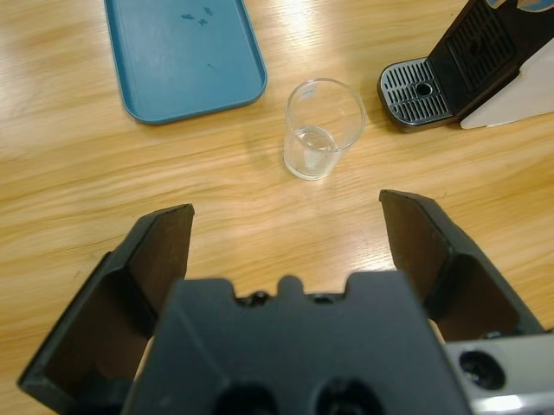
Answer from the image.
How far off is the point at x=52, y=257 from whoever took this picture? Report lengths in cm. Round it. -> 27 centimeters
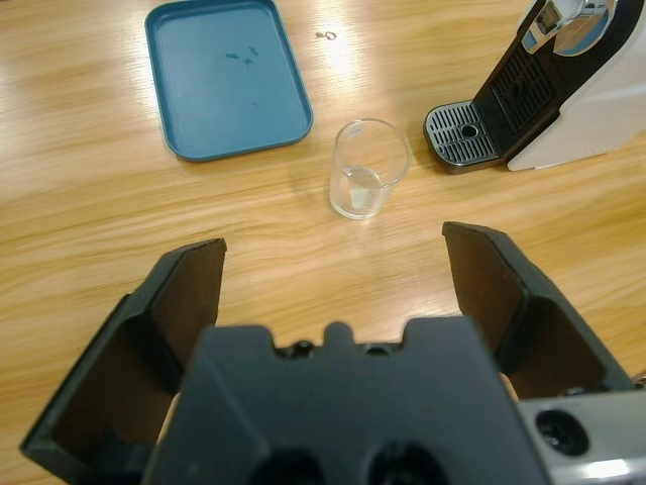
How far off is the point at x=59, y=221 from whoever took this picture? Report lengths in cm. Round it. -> 31 centimeters
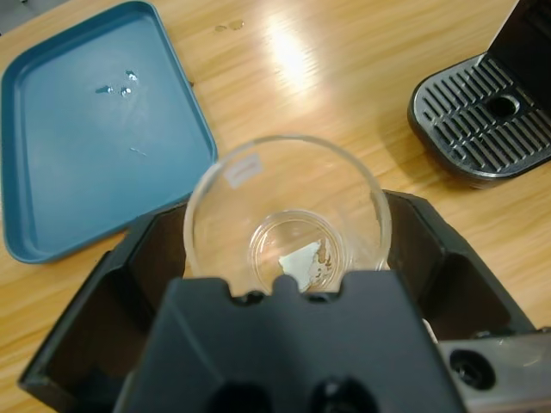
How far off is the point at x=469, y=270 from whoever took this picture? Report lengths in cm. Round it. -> 7 centimeters
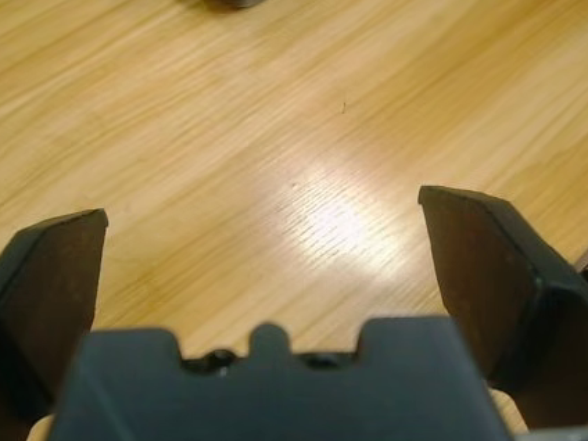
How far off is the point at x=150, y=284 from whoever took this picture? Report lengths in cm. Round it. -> 23 centimeters
